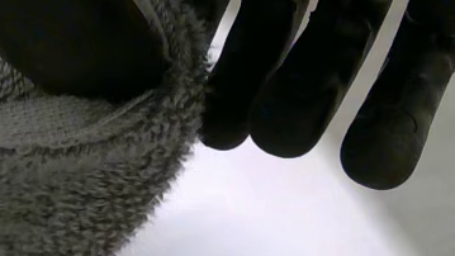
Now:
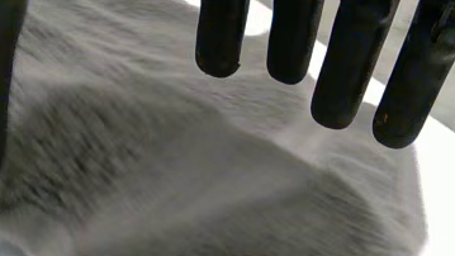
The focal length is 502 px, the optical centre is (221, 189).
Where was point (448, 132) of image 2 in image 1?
[369, 235]
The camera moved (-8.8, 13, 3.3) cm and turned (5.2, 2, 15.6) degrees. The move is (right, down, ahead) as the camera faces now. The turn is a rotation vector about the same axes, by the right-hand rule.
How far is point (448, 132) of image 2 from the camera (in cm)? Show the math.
Match in image 1: (369, 235)
Lens distortion: small
With the camera's turn undone = (369, 235) rotated by (-5.2, -2, -15.6) degrees = (365, 241)
Parallax in y = 241 − 132 = 109 px
Pixels from centre = 241 − 189 = 52 px
Depth = (focal length × move down − pixels from centre × move ahead) / parallax = (502 × 13 − 52 × 3.3) / 109 = (6526 − 171.6) / 109 = 6354.4 / 109 = 58.3 cm
